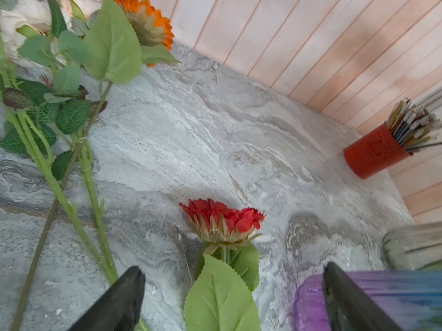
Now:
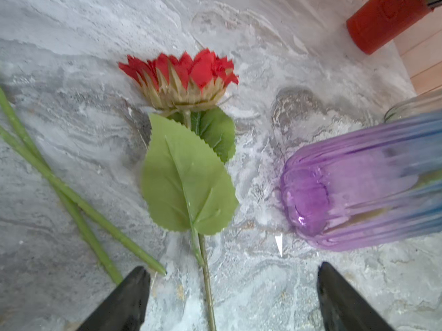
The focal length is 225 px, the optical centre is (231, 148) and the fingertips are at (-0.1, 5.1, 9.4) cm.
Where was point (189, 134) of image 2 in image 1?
[228, 269]
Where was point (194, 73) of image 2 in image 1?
[239, 224]
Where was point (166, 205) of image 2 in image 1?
[201, 328]
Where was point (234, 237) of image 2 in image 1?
out of view
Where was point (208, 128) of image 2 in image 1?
[238, 256]
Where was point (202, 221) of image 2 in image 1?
out of view
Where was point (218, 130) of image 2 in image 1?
[246, 259]
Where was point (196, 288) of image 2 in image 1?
out of view
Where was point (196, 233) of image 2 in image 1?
out of view
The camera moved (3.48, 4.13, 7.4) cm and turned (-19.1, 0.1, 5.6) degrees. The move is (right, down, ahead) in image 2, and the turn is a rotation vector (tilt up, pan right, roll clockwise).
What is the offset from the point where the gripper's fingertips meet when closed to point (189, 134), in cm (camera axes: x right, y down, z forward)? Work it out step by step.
In image 1: (228, 269)
Lens distortion: small, but non-square pixels can throw off triangulation
Depth by eye ≈ 15.8 cm
Right of the camera = (x - centre x) · depth / focal length = (189 - 231) · 15.8 / 225 = -2.9 cm
Down from the camera = (y - centre y) · depth / focal length = (134 - 148) · 15.8 / 225 = -1.0 cm
From the fingertips = (right, down, depth) - fingertips = (-2.9, -1.0, 15.8) - (-0.1, 5.1, 9.4) = (-2.8, -6.1, 6.4) cm
Is that point where the fingertips would close? no
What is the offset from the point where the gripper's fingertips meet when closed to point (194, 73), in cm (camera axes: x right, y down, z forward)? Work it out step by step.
In image 1: (239, 224)
Lens distortion: small, but non-square pixels can throw off triangulation
Depth by eye ≈ 15.4 cm
Right of the camera ≈ -2.5 cm
Down from the camera ≈ -4.8 cm
From the fingertips = (right, down, depth) - fingertips = (-2.5, -4.8, 15.4) - (-0.1, 5.1, 9.4) = (-2.4, -9.9, 6.0) cm
Is that point where the fingertips would close? no
